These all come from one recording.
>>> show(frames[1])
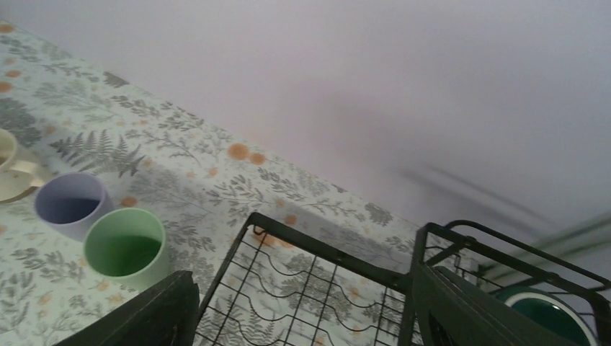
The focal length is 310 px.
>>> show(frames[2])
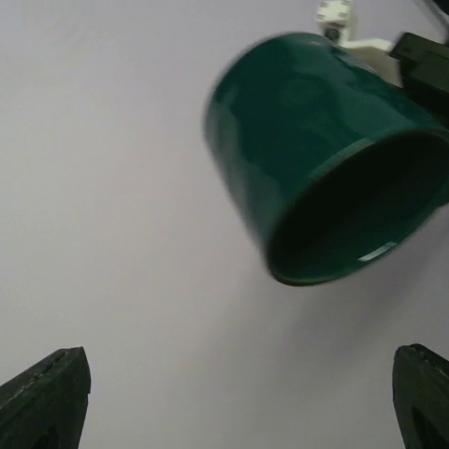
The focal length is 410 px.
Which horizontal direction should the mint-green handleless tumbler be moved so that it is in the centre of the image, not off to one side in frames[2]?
left

